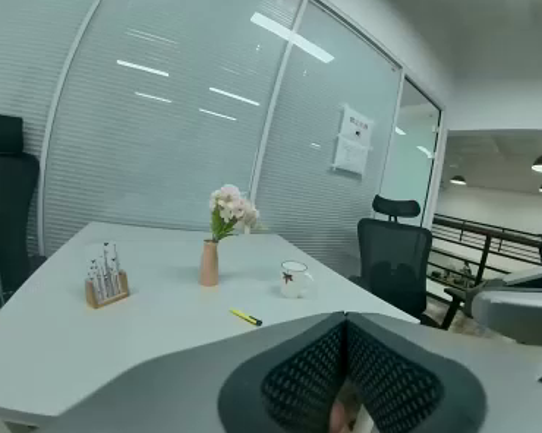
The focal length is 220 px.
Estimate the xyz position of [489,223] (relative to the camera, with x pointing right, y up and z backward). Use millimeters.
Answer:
(3832, -207, -2680)

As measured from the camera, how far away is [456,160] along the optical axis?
10.835ft

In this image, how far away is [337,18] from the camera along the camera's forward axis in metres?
1.26

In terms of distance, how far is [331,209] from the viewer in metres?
1.59

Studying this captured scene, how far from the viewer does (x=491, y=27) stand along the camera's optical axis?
118.5 centimetres

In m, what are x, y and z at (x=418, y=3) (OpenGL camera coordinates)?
(1.429, 2.460, -1.463)

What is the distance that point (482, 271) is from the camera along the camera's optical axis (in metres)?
1.62

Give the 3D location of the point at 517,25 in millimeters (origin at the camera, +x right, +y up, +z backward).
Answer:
(2549, 2245, -901)

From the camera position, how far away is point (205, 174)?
4.035ft

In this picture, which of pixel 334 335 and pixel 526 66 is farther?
pixel 526 66

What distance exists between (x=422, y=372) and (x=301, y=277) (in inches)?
24.35

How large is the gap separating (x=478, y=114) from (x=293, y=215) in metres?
2.44

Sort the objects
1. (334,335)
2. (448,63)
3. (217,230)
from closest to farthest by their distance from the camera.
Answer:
(334,335), (217,230), (448,63)

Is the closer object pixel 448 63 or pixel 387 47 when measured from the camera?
pixel 387 47

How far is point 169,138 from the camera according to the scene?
1.13 m

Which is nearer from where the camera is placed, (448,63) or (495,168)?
(448,63)

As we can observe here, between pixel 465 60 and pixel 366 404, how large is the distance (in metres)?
3.61

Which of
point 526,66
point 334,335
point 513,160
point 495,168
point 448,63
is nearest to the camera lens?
point 334,335

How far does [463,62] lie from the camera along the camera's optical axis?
1744mm

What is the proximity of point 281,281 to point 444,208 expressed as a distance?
453.4 centimetres

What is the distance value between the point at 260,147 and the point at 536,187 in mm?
4389

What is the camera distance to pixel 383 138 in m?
1.64

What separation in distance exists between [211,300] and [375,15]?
7.695 ft
